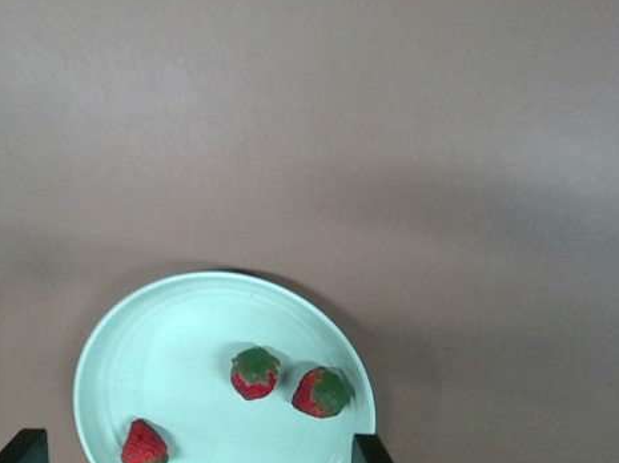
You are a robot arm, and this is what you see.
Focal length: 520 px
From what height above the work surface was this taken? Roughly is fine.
32 centimeters
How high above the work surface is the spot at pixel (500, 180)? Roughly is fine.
0 centimeters
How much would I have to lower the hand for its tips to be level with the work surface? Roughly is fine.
18 centimeters
